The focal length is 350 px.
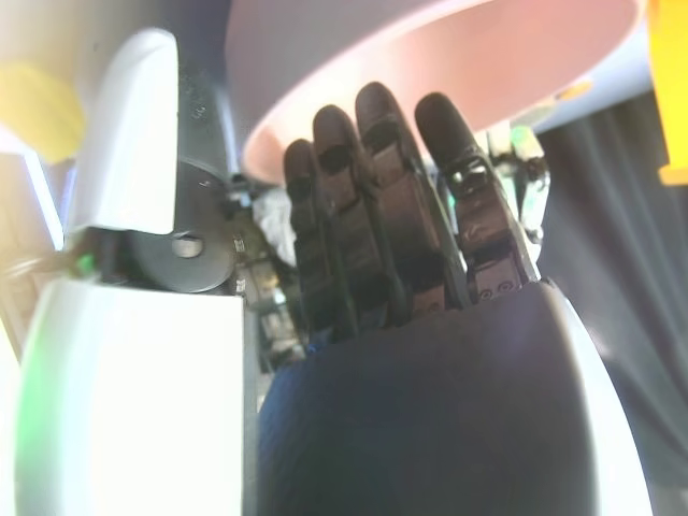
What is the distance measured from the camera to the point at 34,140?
153 mm

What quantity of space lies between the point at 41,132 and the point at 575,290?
3.048 ft

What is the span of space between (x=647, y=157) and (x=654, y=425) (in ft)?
1.947

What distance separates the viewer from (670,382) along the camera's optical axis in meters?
0.764

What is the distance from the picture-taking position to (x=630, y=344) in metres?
0.797

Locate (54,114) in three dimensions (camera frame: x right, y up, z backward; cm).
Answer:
(-13.7, 7.0, -15.1)

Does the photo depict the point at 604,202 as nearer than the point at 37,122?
No

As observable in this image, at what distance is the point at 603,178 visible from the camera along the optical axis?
77.2 centimetres

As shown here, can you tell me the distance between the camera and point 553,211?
82.1 centimetres

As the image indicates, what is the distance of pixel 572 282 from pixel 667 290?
184 mm

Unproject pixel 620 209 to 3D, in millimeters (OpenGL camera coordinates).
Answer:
(552, 143, -770)

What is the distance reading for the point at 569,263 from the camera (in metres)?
0.826

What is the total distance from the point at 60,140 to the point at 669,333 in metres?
1.015

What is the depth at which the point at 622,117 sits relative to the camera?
74.0cm

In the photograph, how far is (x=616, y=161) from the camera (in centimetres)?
75.8

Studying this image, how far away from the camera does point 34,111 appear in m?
0.147

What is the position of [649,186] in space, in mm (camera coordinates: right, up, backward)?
(598, 187, -744)

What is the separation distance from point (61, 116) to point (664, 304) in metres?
0.996

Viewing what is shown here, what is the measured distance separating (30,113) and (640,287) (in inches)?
38.58

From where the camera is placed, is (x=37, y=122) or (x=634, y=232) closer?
(x=37, y=122)
